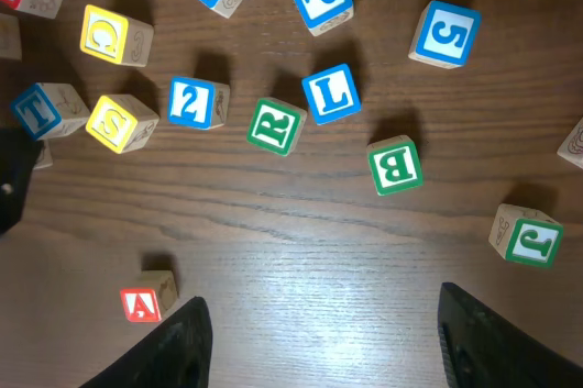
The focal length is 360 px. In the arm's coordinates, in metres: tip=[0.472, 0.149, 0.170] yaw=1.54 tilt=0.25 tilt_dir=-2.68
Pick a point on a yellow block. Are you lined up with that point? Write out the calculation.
Yellow block: pixel (105, 26)
Spot straight below the gripper: (342, 186)
Gap right in the image ≈ -0.151 m
Gap up in the image ≈ 0.107 m
Image right, in the arm's axes = (cos(yaw), sin(yaw)) = (cos(1.54), sin(1.54)) = (0.031, 1.000)
Image up, in the arm's axes = (-sin(yaw), cos(yaw)) = (-1.000, 0.031)
Move = gap right × image right + gap up × image up = -0.151 × (0.031, 1.000) + 0.107 × (-1.000, 0.031) = (-0.112, -0.148) m
New position = tip + move = (0.472, 0.149) + (-0.112, -0.148) = (0.360, 0.001) m
Distance to move = √((-0.112)² + (-0.148)²) = 0.186 m
Lined up (within 0.02 m)? 0.186 ≥ 0.02, so no
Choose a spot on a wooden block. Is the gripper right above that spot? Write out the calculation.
Wooden block: pixel (526, 233)
Spot straight below the gripper: (342, 186)
Gap right in the image ≈ 0.120 m
Gap up in the image ≈ -0.022 m
Image right, in the arm's axes = (cos(yaw), sin(yaw)) = (cos(1.54), sin(1.54)) = (0.031, 1.000)
Image up, in the arm's axes = (-sin(yaw), cos(yaw)) = (-1.000, 0.031)
Move = gap right × image right + gap up × image up = 0.120 × (0.031, 1.000) + (-0.022) × (-1.000, 0.031) = (0.026, 0.119) m
New position = tip + move = (0.472, 0.149) + (0.026, 0.119) = (0.498, 0.268) m
Distance to move = √(0.026² + 0.119²) = 0.122 m
Lined up (within 0.02 m)? 0.122 ≥ 0.02, so no
